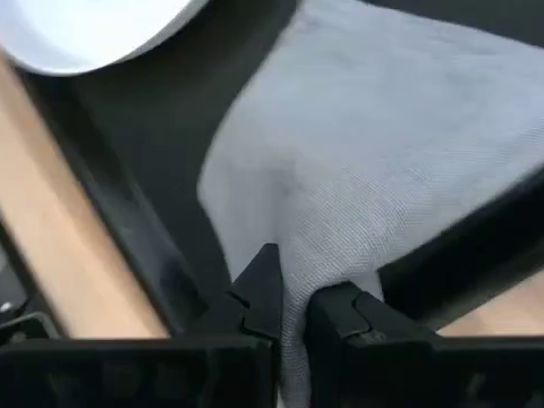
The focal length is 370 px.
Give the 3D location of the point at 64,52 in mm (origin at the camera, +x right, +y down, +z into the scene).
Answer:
(-139, -101, 238)

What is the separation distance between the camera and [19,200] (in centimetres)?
28.3

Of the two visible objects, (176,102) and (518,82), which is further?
(176,102)

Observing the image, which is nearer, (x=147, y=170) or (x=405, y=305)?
(x=405, y=305)

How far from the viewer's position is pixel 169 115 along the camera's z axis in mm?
223

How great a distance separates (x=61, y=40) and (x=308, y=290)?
0.258 metres

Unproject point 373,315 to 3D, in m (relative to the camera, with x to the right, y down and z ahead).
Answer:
(0.018, 0.020, 0.067)

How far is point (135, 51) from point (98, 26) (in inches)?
2.56

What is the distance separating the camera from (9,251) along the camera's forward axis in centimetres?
29.2

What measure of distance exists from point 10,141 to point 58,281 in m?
0.120

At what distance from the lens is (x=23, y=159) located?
0.279 meters

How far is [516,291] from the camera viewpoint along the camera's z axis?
0.162 m

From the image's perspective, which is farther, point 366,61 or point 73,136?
point 73,136

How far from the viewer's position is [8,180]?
28.8 centimetres

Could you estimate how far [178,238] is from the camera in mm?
226

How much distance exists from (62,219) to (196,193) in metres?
0.121

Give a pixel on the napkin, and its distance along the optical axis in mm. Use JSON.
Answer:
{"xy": [294, 272], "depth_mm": 87}

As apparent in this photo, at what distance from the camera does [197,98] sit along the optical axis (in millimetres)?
215
